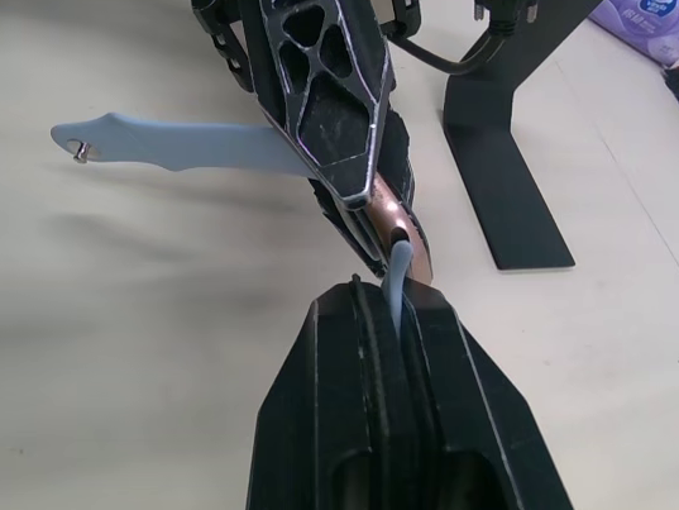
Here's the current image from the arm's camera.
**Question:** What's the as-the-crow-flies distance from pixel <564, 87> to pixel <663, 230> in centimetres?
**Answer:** Roughly 12.6 cm.

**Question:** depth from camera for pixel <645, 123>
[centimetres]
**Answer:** It's roughly 40.8 cm from the lens.

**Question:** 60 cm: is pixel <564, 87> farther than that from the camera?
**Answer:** nope

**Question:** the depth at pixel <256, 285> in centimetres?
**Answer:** Estimated at 18.4 cm.

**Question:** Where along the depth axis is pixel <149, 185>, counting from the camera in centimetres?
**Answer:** I'd estimate 18.4 cm.

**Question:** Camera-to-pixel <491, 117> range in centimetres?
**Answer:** 29.7 cm from the camera.

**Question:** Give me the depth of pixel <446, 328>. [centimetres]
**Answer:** Maybe 7.4 cm.

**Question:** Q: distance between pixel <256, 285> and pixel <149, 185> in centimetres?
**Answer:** Roughly 5.5 cm in a straight line.

